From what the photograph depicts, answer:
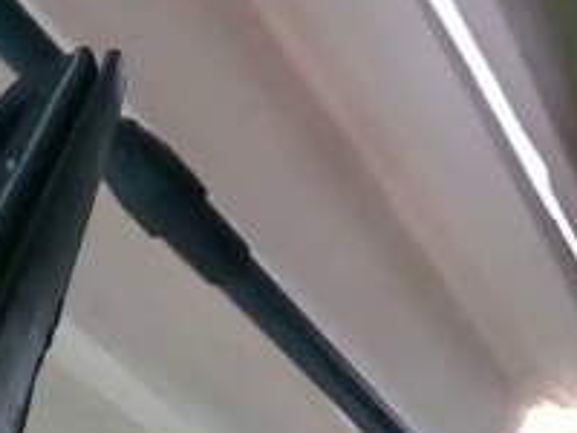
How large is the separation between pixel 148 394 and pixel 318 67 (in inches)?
14.67

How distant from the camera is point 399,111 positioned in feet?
2.283

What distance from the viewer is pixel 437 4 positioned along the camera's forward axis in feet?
2.004

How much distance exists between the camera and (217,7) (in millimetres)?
619

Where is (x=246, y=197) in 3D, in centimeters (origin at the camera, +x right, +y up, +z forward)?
(-2.9, 1.5, 69.5)

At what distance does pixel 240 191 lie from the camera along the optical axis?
689 mm

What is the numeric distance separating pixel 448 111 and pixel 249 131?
149mm

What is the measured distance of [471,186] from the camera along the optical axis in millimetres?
750

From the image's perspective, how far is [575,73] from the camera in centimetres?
62.6

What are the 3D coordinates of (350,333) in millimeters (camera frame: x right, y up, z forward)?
(55, -99, 818)

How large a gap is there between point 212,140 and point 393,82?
13.7 cm

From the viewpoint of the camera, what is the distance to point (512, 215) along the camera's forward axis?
77.4 cm

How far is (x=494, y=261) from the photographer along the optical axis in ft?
2.716

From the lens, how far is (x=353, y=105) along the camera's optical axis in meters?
0.701

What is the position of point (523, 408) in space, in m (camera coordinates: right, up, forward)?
(0.261, -0.211, 1.036)

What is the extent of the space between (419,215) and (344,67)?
17.8cm

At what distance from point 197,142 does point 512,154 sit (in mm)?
248

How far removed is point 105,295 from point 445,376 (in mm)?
341
